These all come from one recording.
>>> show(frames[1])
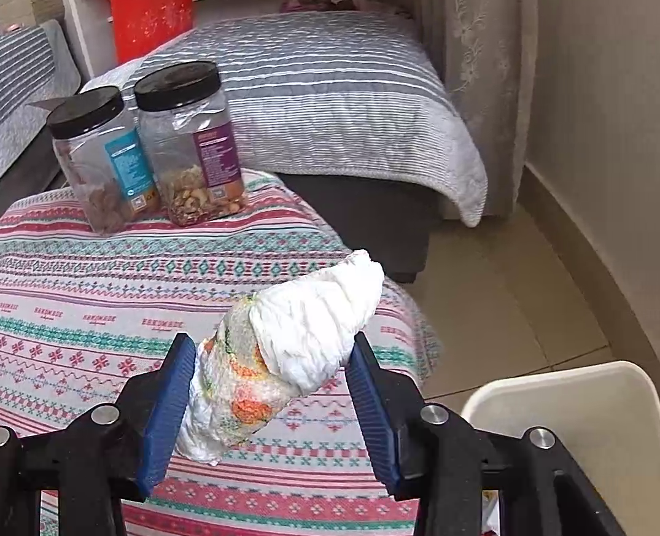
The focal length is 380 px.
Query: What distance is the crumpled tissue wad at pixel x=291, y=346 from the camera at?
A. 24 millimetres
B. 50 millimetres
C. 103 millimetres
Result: C. 103 millimetres
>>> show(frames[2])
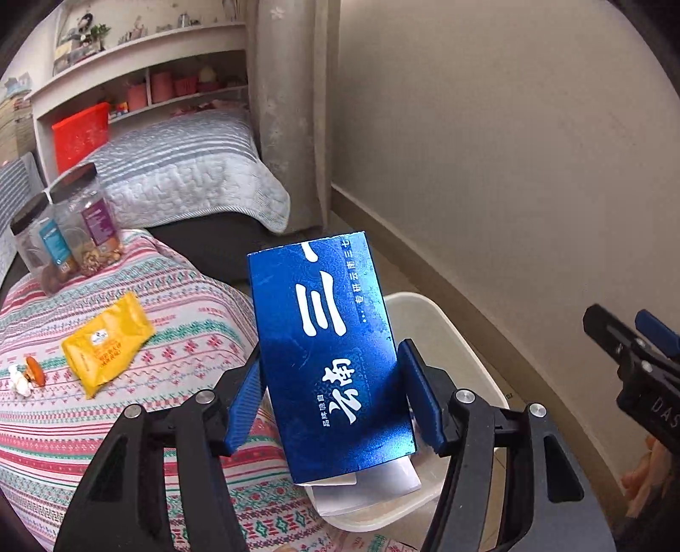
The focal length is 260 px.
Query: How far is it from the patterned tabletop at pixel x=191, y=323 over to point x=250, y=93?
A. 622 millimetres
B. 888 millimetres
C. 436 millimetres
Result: A. 622 millimetres
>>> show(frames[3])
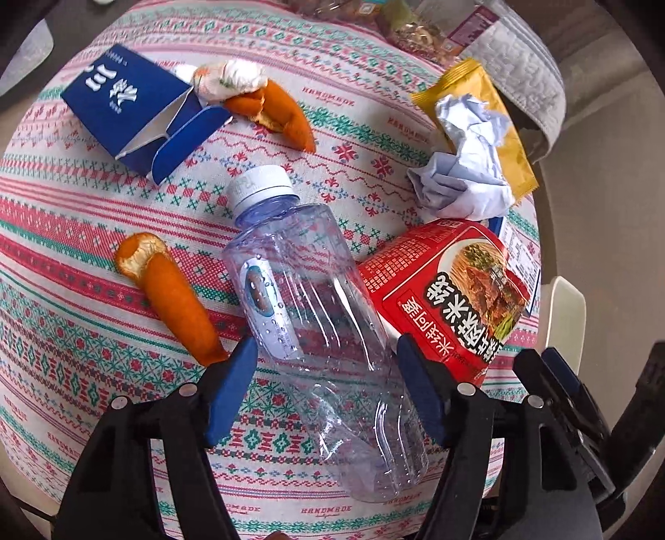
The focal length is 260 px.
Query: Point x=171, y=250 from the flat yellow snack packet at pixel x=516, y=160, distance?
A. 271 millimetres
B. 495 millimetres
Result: A. 271 millimetres
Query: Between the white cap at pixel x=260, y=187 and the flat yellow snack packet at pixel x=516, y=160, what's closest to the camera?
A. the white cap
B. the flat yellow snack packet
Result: A. the white cap
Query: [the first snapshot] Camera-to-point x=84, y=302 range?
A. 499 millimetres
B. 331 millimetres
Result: B. 331 millimetres
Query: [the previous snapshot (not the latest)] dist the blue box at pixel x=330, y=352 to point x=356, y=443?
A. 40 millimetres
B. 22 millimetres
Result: A. 40 millimetres
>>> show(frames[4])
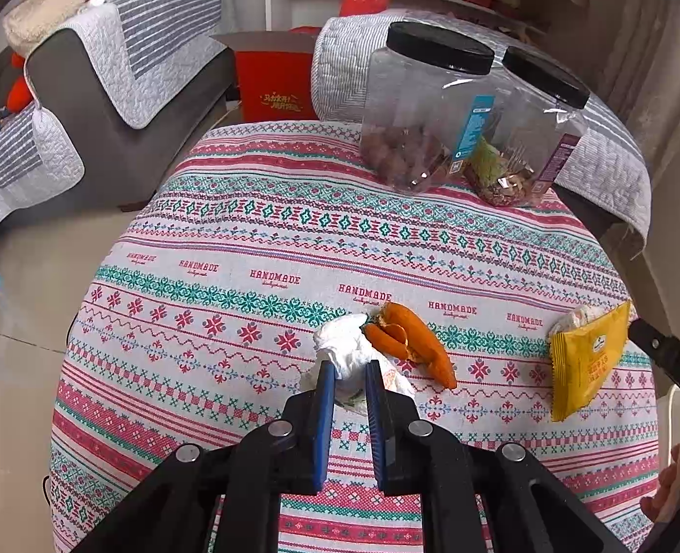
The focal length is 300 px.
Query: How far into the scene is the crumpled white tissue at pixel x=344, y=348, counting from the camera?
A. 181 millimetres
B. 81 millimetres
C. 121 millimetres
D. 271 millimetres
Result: C. 121 millimetres
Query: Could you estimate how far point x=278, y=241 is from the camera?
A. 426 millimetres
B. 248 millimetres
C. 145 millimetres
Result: B. 248 millimetres
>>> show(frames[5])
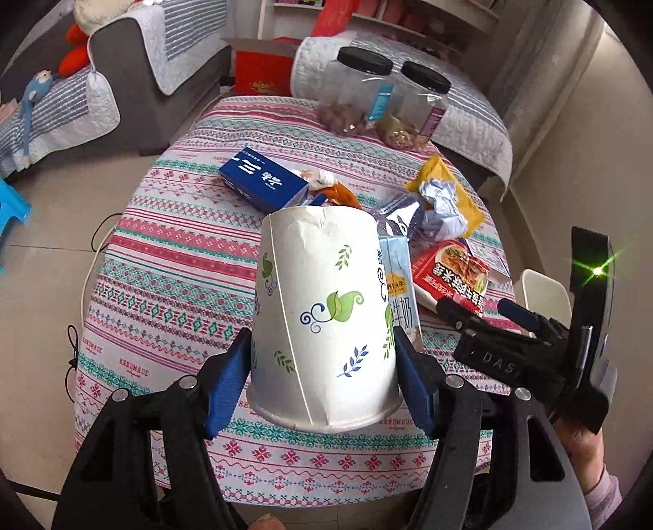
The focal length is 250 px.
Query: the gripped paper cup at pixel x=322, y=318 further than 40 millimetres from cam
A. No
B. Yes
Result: B. Yes
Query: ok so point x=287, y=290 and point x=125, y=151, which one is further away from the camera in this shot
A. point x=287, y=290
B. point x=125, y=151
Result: B. point x=125, y=151
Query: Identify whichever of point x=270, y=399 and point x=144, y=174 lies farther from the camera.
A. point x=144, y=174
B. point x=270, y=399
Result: A. point x=144, y=174
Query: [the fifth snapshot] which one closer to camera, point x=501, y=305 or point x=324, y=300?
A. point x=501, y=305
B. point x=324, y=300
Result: B. point x=324, y=300
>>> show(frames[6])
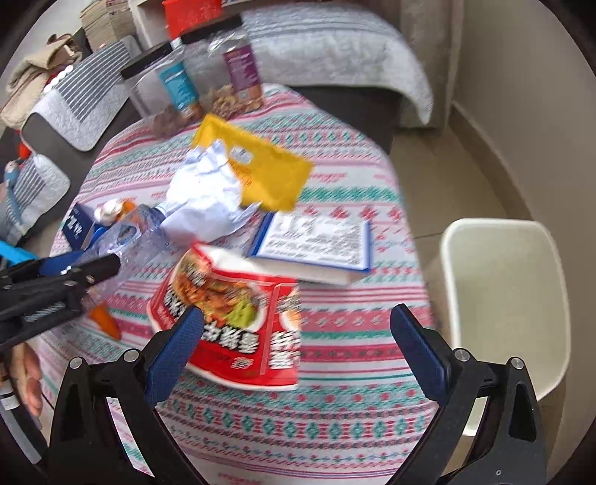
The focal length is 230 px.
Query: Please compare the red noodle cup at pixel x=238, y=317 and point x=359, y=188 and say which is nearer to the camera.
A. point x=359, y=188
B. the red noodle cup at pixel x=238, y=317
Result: B. the red noodle cup at pixel x=238, y=317
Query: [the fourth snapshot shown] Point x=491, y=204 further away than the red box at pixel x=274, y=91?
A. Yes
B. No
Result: B. No
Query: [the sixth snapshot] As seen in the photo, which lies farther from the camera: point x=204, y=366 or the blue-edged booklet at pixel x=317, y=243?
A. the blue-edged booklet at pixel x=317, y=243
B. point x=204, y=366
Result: A. the blue-edged booklet at pixel x=317, y=243
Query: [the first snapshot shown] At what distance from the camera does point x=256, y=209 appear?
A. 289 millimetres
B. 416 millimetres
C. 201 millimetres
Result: B. 416 millimetres
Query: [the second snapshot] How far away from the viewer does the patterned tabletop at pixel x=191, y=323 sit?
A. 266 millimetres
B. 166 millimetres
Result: A. 266 millimetres
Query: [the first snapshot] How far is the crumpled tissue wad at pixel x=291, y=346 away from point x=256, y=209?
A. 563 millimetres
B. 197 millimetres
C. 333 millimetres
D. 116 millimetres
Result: C. 333 millimetres
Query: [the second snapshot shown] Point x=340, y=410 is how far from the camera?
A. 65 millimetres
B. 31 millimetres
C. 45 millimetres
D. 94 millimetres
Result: D. 94 millimetres
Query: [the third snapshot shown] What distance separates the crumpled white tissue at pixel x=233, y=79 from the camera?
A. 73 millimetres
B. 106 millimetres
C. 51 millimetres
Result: B. 106 millimetres
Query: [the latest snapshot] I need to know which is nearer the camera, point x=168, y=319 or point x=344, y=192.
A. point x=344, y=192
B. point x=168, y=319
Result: B. point x=168, y=319
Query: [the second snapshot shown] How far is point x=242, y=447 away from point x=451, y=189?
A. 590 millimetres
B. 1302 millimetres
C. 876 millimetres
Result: A. 590 millimetres
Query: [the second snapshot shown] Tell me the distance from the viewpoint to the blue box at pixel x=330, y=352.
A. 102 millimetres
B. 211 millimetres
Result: A. 102 millimetres
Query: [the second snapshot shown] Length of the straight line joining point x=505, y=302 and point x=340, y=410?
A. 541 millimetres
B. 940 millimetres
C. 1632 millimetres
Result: A. 541 millimetres
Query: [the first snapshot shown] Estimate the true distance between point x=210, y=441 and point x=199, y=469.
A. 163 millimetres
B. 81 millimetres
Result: A. 163 millimetres
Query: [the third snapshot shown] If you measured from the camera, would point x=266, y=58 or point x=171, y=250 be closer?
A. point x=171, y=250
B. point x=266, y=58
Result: A. point x=171, y=250
